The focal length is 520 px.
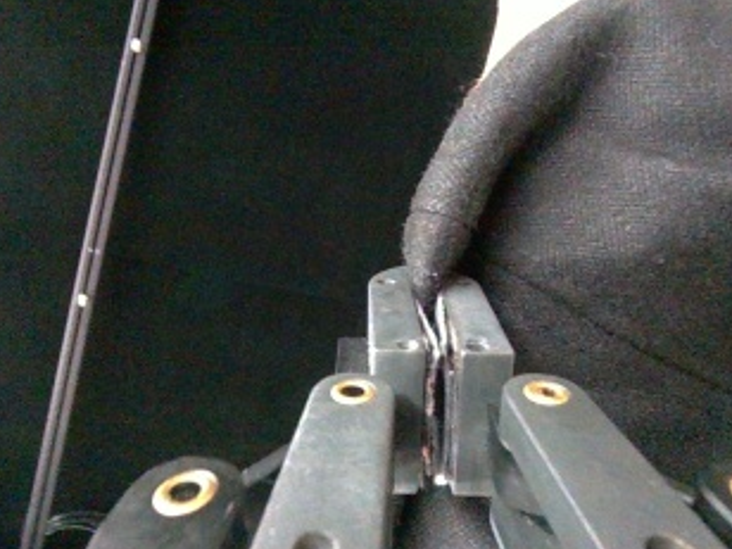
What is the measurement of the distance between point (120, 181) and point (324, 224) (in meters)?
0.466

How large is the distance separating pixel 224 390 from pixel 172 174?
538 mm

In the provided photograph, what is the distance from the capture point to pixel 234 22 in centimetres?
112.1

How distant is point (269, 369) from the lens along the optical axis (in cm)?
132.4

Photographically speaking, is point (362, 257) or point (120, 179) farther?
point (362, 257)

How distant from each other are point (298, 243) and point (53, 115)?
0.570m

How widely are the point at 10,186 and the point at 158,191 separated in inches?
10.67

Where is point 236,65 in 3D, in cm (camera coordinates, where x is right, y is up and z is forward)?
(-28.5, 46.1, 114.2)

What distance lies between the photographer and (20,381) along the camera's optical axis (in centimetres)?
110.4

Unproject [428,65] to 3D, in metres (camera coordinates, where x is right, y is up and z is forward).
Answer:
(0.159, 0.527, 1.300)

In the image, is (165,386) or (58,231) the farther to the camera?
(165,386)

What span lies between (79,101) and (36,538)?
37.12 inches

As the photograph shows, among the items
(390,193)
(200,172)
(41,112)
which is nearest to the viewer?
(41,112)

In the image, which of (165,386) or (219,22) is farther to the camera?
(165,386)

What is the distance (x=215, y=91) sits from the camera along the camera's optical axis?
1.136 m

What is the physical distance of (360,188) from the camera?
51.37 inches

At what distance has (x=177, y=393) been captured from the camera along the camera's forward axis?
1.249 m

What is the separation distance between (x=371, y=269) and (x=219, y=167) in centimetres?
45.8

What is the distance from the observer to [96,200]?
1.060 m

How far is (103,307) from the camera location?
114.3cm

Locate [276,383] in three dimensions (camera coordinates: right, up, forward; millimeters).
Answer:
(-231, -284, 1340)

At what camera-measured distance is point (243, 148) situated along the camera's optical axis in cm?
118.4

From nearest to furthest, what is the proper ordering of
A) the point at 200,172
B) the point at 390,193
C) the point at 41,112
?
the point at 41,112 < the point at 200,172 < the point at 390,193
